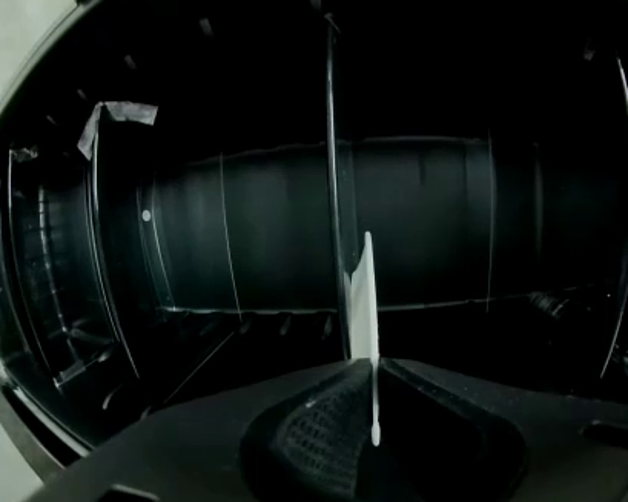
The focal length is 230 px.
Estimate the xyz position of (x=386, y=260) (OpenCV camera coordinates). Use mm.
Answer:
(116, 15, 363)

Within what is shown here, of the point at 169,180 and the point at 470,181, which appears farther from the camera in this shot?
the point at 169,180

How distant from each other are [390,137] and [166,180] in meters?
0.42

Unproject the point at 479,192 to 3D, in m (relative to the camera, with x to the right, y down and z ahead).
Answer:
(0.259, -0.096, 0.301)

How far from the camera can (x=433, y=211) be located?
0.33 meters

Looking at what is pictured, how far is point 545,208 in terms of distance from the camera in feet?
0.88

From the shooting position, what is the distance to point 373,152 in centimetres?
33.4

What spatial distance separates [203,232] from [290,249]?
175 millimetres

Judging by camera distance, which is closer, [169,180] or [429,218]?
[429,218]

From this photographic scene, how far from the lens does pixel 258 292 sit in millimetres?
425

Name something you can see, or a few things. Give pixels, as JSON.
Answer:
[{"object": "plate", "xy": [363, 295]}]

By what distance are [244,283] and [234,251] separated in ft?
0.20

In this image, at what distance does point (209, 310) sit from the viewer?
46.4 cm

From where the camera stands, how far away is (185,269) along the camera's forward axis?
459 mm

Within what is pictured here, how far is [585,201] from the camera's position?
238 millimetres

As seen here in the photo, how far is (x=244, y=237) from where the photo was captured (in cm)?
40.8

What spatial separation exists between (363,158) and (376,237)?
0.13 meters
